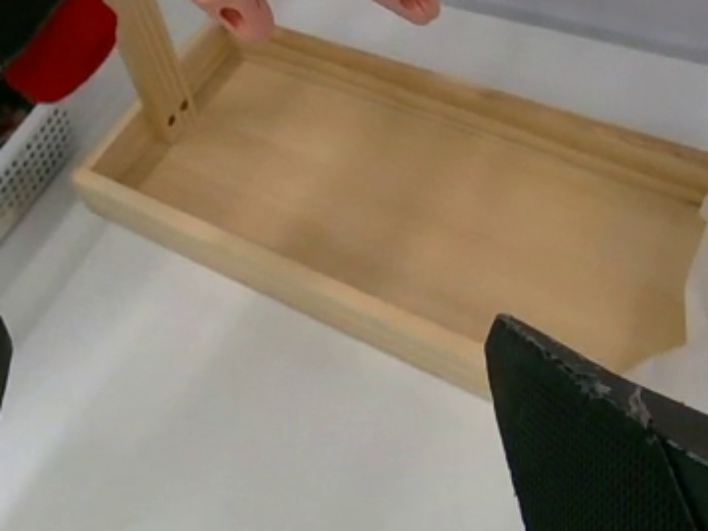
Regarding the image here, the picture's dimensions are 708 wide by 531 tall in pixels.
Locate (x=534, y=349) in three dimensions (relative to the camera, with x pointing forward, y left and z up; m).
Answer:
(0.130, -0.029, -0.013)

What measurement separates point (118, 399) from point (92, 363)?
4.2 cm

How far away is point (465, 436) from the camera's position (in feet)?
1.84

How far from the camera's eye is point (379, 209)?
66.4 cm

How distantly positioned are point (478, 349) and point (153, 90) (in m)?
0.36

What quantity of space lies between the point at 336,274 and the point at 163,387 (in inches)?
6.45

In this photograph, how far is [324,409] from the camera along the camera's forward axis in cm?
58.0

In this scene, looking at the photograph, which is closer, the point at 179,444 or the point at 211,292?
the point at 179,444

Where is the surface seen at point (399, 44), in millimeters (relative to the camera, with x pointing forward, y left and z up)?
(773, -45, 220)

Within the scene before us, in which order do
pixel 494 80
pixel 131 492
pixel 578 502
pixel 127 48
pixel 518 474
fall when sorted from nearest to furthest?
1. pixel 578 502
2. pixel 518 474
3. pixel 131 492
4. pixel 127 48
5. pixel 494 80

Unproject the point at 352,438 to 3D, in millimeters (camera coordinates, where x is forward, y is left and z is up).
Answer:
(567, 3, -124)

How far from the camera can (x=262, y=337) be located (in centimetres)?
61.5

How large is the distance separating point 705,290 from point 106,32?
0.42 m

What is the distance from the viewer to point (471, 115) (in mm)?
684

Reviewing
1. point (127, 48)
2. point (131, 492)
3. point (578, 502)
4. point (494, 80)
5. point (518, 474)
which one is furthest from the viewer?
point (494, 80)

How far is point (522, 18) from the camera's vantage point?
781 mm

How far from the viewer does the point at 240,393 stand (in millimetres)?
592

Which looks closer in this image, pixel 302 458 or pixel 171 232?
pixel 302 458

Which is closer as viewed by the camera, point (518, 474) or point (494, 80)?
point (518, 474)

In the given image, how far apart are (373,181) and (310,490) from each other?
0.883 ft

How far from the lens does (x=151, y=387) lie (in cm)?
60.1

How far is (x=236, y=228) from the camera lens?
0.67m

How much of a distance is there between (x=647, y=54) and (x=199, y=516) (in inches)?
22.12
